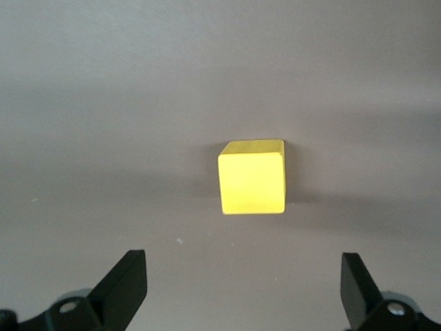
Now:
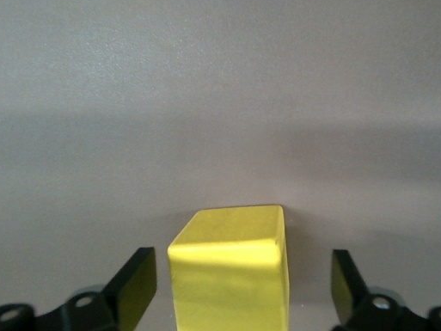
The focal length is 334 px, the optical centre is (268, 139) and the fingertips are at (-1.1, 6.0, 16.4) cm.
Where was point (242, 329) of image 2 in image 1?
[259, 202]
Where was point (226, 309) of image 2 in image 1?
[250, 191]
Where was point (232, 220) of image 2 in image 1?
[253, 145]
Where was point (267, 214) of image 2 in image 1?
[275, 142]
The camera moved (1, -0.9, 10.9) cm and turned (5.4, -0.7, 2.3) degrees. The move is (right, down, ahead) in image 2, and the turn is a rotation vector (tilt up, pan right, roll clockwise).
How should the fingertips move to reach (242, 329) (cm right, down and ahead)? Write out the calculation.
Match in image 1: (259, 202)
Lens distortion: small
With the camera's turn undone = (259, 202) rotated by (-5.4, 0.7, -2.3) degrees = (266, 236)
Disparity in y = 236 - 329 = -93 px
Pixels from centre = 236 - 139 = 97 px
Depth = (focal length * move down - pixels from centre * move ahead) / disparity = (334 * (-0.9) - 97 * 10.9) / (-93) = (-300.6 - 1057.3) / (-93) = -1357.9 / (-93) = 14.6 cm
Right of the camera = (x - centre x) * depth / focal length = (242 - 268) * 14.6 / 334 = -1.1 cm
Down from the camera = (y - centre y) * depth / focal length = (329 - 139) * 14.6 / 334 = 8.3 cm
Offset = (right, down, depth) - fingertips = (-1.1, 8.3, 14.6) - (-1.1, 6.0, 16.4) = (0.0, 2.3, -1.8) cm
Would closing now pinch that exact spot? no
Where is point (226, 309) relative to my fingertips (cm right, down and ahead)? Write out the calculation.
Match in image 1: (250, 191)
Lens distortion: small
With the camera's turn undone = (250, 191) rotated by (-5.4, 0.7, -2.3) degrees = (257, 224)
Disparity in y = 224 - 309 = -85 px
Pixels from centre = 224 - 139 = 85 px
Depth = (focal length * move down - pixels from centre * move ahead) / disparity = (334 * (-0.9) - 85 * 10.9) / (-85) = (-300.6 - 926.5) / (-85) = -1227.1 / (-85) = 14.4 cm
Right of the camera = (x - centre x) * depth / focal length = (226 - 268) * 14.4 / 334 = -1.8 cm
Down from the camera = (y - centre y) * depth / focal length = (309 - 139) * 14.4 / 334 = 7.3 cm
Offset = (right, down, depth) - fingertips = (-1.8, 7.3, 14.4) - (-1.1, 6.0, 16.4) = (-0.7, 1.3, -2.0) cm
Would closing now pinch that exact spot? maybe
